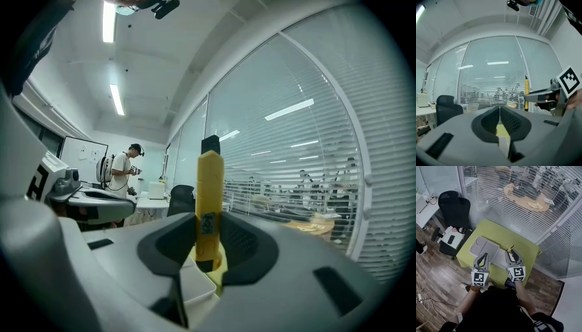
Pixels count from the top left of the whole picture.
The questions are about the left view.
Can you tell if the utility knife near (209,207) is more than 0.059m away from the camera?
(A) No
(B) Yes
B
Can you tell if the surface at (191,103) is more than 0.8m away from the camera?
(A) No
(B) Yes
B
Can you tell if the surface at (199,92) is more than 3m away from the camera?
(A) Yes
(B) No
B
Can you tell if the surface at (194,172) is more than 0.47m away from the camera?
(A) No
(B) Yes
B
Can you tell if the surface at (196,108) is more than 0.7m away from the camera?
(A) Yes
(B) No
A
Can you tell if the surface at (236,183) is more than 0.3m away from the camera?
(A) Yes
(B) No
A
